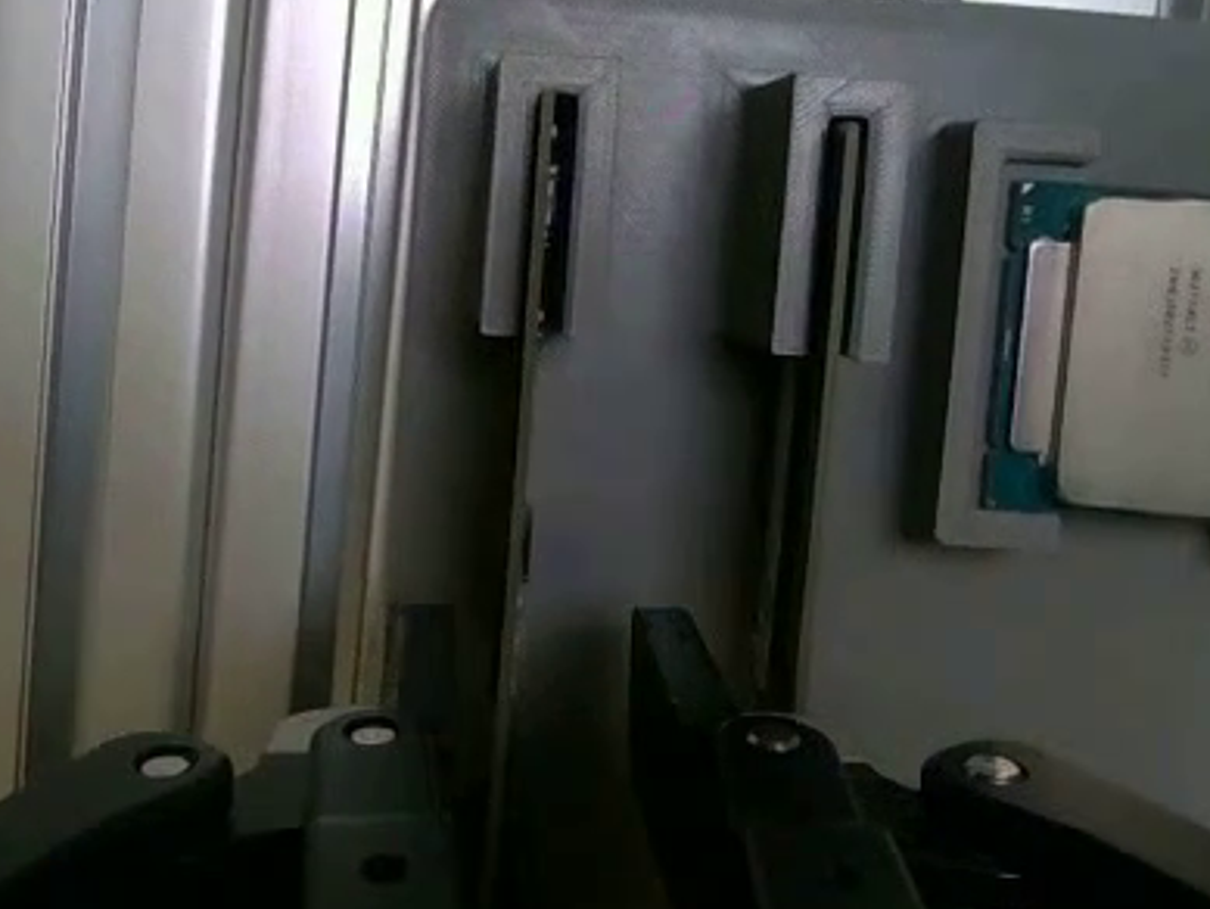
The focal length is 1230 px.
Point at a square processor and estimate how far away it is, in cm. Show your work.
Location: (1183, 365)
Endpoints: (1177, 513), (1199, 200)
Span in pixels = √((1199 - 1177)² + (513 - 200)²) = 314 px
Physical span ≈ 4.2 cm
Depth = focal length × physical span / span in pixels = 1230 × 4.2 / 314 = 16.5 cm
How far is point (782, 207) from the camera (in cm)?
15.2
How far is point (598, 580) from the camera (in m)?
0.17
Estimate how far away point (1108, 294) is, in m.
0.16
